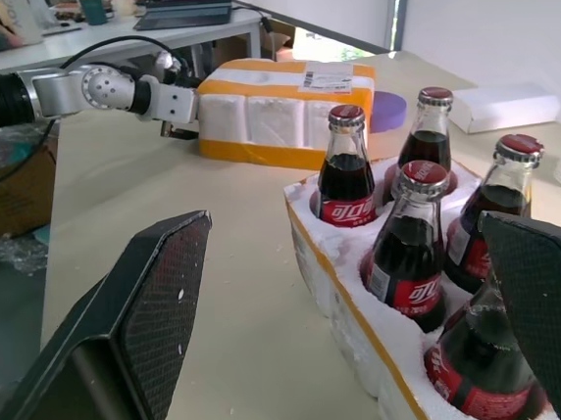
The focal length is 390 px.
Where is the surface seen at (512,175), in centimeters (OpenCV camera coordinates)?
(15.3, -2.3, 25.1)

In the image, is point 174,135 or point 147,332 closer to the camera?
point 147,332

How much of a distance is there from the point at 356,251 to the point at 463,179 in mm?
135

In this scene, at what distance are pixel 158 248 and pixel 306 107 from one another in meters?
0.449

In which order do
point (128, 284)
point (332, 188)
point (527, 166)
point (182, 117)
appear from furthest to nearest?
point (182, 117), point (332, 188), point (527, 166), point (128, 284)

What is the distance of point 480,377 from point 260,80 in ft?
1.558

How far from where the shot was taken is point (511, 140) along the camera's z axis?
0.246 meters

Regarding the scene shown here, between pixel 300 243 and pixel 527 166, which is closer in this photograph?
pixel 527 166

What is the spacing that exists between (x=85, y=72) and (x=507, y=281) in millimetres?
513

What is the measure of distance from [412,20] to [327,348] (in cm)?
89.1

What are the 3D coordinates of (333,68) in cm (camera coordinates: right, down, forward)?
(8.3, -22.0, 59.1)

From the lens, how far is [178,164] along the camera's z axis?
0.578m

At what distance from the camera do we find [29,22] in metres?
1.275

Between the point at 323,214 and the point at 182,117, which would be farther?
the point at 182,117

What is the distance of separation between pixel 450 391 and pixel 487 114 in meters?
0.511

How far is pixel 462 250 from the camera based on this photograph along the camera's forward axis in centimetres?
28.5

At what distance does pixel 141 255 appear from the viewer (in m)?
0.071

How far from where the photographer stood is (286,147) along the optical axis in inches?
21.02

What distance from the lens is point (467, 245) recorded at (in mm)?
281

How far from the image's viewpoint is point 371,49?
1.125 m

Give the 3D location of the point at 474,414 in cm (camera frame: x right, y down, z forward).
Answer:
(9.9, 10.5, 19.6)

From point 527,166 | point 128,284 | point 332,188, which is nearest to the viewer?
point 128,284

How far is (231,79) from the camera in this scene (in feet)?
1.844
